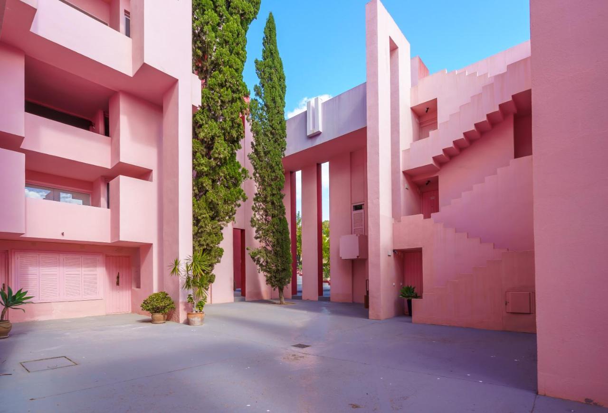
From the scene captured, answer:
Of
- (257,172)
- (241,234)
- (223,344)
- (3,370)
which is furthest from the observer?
(241,234)

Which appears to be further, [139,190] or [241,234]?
[241,234]

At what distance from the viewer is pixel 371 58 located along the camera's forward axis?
47.2 feet

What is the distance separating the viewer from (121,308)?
1521 cm

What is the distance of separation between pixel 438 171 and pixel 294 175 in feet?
34.6

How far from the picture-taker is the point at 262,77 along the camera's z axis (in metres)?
18.5

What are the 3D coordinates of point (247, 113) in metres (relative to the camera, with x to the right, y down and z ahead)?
(-2.42, -3.98, 16.44)

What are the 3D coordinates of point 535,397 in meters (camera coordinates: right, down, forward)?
(3.23, 2.67, 5.39)

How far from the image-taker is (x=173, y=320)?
12.9m

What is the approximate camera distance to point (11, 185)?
1052cm

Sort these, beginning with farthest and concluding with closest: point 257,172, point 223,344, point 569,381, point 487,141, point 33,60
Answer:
1. point 257,172
2. point 487,141
3. point 33,60
4. point 223,344
5. point 569,381

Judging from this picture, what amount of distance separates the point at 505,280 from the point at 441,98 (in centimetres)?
792

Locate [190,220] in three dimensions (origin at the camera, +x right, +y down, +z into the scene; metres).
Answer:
(-3.96, 0.50, 13.43)

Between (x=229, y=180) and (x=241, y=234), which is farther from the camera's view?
(x=241, y=234)

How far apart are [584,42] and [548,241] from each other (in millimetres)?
2859

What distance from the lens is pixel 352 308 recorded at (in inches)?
673

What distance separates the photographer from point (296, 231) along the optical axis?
23.5 metres

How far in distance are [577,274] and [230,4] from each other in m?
15.1

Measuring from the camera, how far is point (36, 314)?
12891mm

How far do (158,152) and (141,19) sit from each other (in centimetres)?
465

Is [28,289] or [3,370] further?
[28,289]

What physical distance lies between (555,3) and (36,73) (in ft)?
47.4

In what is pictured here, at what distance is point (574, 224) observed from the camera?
5.27 meters
